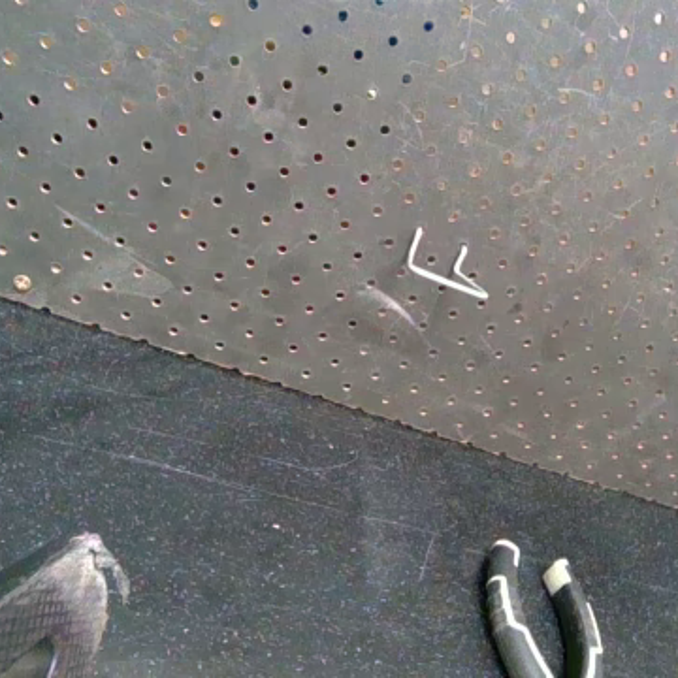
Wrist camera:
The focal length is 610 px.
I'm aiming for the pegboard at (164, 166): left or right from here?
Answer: left
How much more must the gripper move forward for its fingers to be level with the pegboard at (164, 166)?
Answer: 228 mm
